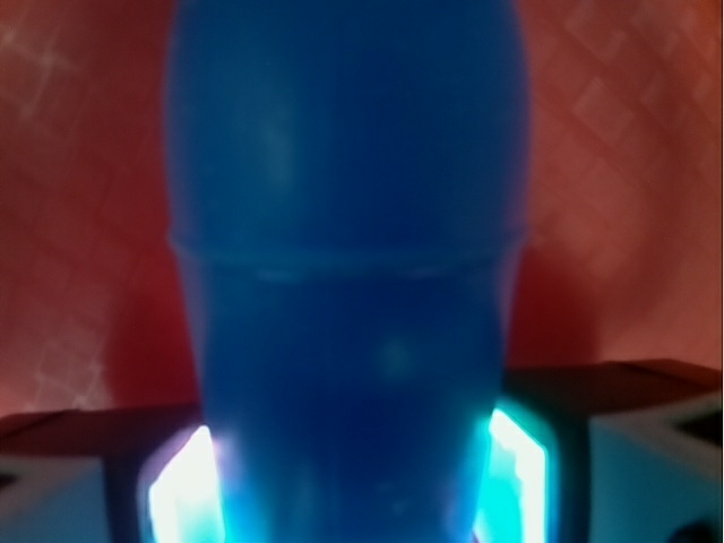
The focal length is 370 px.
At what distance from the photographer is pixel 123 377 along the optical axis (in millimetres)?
67

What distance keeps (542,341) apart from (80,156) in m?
0.084

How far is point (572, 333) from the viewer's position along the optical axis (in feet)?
0.223

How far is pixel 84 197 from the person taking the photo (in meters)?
0.057

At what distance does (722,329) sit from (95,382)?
0.127 m

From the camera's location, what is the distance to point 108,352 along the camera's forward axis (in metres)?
0.066

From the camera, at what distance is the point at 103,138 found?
0.177 ft

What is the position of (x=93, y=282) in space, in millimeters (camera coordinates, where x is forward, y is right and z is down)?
(61, -43, 1)

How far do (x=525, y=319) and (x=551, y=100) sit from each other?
1.45 inches

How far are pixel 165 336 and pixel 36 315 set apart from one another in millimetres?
24

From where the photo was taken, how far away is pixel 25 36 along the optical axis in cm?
4.8

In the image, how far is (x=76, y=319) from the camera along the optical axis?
64 mm

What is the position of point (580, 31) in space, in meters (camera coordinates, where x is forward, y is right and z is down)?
(0.051, 0.035, -0.037)

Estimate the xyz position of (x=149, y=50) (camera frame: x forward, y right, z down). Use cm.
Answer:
(5.0, -2.7, -3.2)

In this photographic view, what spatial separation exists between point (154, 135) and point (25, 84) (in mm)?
21

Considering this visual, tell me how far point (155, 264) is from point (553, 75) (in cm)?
6.9

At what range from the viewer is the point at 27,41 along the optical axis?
4.8cm

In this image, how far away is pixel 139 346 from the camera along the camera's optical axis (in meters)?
0.065
